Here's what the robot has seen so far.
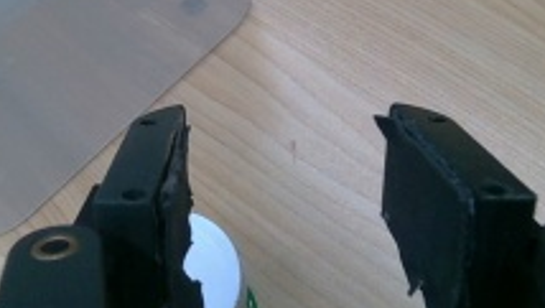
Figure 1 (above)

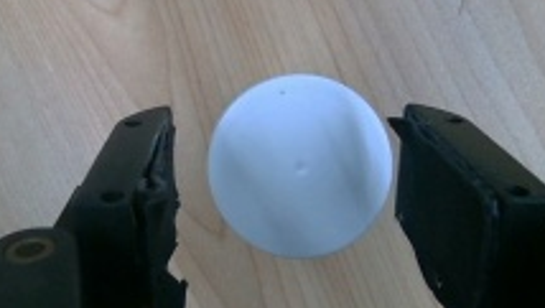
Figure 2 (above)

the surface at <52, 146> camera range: 6.6 inches
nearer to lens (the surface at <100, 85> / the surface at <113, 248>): The surface at <113, 248>
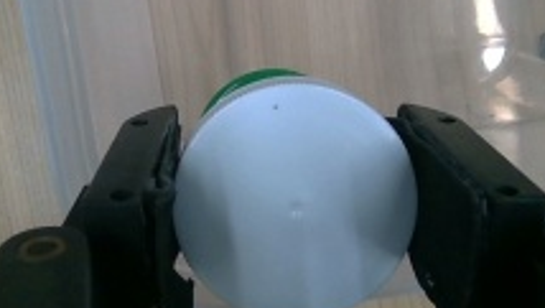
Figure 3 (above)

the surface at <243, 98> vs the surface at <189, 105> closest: The surface at <243, 98>
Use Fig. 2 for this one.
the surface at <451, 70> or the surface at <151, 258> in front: The surface at <151, 258>
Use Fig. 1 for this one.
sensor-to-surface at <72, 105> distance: 7.9 inches
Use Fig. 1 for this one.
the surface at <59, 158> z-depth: 8.4 inches
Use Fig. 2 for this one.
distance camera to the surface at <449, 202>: 3.3 inches
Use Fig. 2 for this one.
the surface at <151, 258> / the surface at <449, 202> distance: 1.7 inches
